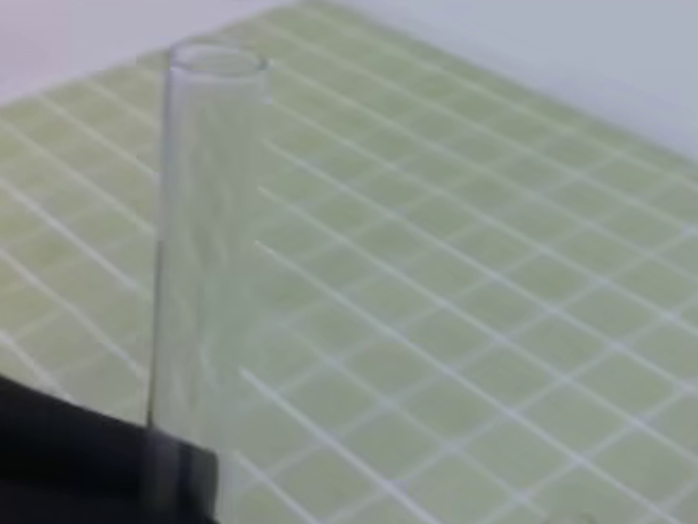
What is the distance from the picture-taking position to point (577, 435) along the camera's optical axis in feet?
2.020

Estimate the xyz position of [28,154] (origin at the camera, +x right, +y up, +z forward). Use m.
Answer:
(-0.219, 0.073, 0.902)

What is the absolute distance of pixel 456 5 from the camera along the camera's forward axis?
3.196 feet

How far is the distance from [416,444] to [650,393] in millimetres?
122

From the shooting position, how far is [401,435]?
2.051 feet

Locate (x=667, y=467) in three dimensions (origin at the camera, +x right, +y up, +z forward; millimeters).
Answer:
(148, -95, 593)

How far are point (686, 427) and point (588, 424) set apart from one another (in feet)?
0.152

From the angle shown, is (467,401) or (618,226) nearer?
(467,401)

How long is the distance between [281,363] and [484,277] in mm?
133

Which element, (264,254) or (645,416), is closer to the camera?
(645,416)

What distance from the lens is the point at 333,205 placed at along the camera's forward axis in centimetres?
81.7

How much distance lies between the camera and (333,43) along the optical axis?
3.371 ft

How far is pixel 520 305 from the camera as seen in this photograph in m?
0.712

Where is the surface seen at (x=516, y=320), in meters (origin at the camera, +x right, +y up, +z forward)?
(0.091, -0.032, 0.700)

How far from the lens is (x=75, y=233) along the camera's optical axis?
81.0 centimetres

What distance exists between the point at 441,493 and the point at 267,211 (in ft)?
0.920

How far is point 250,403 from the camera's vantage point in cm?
65.5

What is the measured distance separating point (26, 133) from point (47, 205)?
0.363ft

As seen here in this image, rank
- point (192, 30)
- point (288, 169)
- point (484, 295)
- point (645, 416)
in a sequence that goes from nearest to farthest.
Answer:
point (645, 416) < point (484, 295) < point (288, 169) < point (192, 30)

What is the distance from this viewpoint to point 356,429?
2.074 ft

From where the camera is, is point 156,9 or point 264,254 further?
point 156,9

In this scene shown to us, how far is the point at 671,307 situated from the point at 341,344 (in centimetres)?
18.1

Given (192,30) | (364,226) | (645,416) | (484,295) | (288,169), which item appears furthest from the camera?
(192,30)
